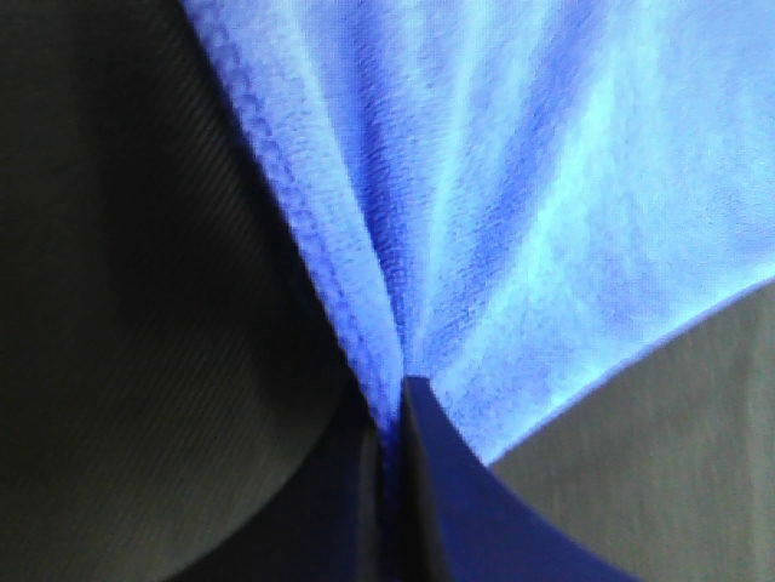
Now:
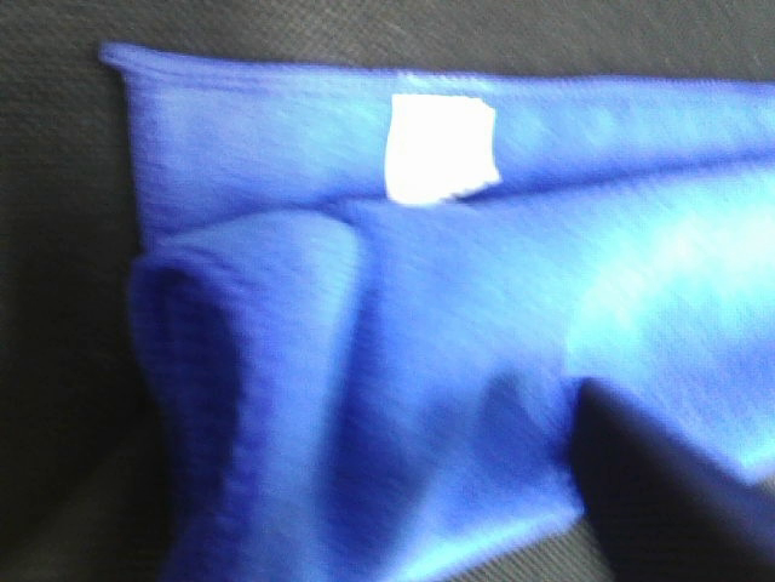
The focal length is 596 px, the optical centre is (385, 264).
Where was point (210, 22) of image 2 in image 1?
out of view
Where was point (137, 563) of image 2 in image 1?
on the gripper
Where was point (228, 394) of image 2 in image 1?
moved
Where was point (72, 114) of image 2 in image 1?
out of view
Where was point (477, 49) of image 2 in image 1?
out of view
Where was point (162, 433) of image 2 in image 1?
on the gripper
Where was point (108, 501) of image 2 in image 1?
on the gripper
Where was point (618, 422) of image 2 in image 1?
on the gripper
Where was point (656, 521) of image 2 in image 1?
on the gripper
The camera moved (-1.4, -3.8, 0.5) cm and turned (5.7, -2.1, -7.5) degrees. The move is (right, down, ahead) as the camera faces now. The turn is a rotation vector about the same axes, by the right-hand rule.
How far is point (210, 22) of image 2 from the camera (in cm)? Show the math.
Same point in image 1: out of view, so can't triangulate
Depth ≈ 11.6 cm
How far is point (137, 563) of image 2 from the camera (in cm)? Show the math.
Same point in image 1: it moves with the camera, so can't triangulate
Depth ≈ 8.3 cm
